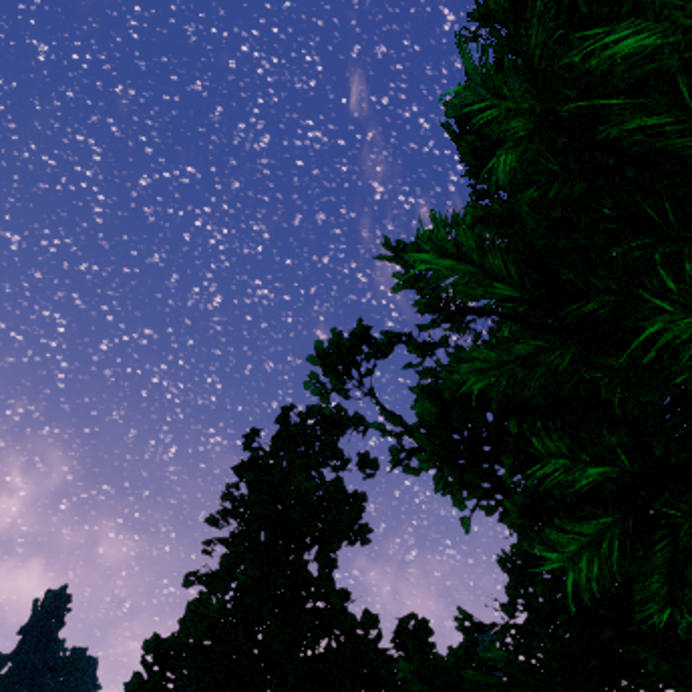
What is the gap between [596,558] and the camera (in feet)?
7.18

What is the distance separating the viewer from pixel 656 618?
79.1 inches

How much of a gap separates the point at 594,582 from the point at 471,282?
3.85ft

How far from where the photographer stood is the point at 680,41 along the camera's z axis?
1679 mm

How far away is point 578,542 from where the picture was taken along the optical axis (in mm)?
2249

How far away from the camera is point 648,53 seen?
1.71 m

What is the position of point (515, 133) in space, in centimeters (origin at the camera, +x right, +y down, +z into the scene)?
(64, -76, 250)

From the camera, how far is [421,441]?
6.37 metres

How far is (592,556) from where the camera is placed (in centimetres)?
220

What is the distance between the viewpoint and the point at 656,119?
181cm

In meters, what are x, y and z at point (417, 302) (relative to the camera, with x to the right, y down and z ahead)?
(1.44, -0.72, 12.62)

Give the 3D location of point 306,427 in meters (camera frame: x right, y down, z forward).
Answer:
(-2.95, 7.00, 52.50)

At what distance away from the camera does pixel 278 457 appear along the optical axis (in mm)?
49141
